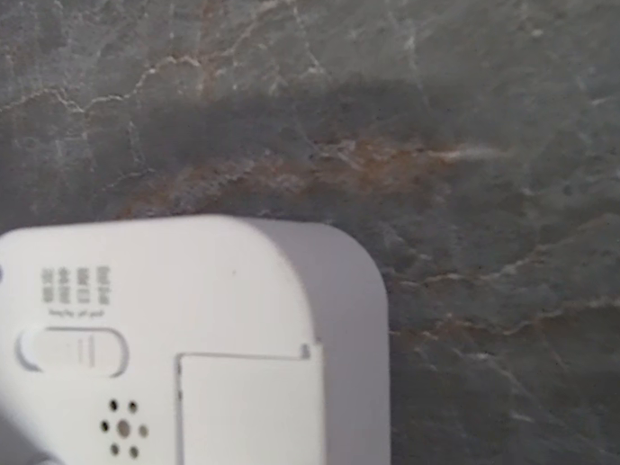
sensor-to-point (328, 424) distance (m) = 0.087
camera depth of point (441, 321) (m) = 0.126
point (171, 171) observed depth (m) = 0.152
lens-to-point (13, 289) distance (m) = 0.107
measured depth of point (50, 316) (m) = 0.104
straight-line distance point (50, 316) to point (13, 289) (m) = 0.010
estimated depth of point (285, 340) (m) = 0.087
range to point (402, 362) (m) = 0.128
